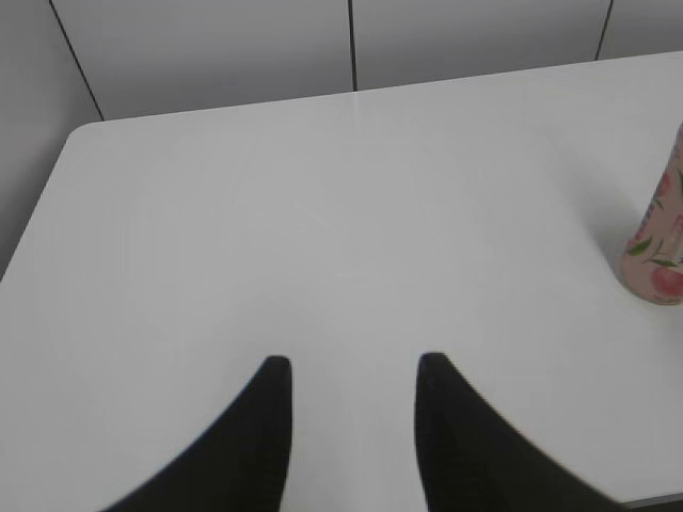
- the spot at (82,51) depth from viewpoint: 73.7 cm
- range to the spot at (221,62): 76.0 cm
- the spot at (33,308) z distance from camera: 47.9 cm
- the spot at (274,24) distance from lens: 73.1 cm
- line length the spot at (33,308) to the spot at (673,453): 52.6 cm
- range the spot at (274,24) to the spot at (221,62): 9.6 cm
- closest to lens, the spot at (362,31) or the spot at (472,463): the spot at (472,463)
- the spot at (82,51) / the spot at (362,31) distance: 39.2 cm
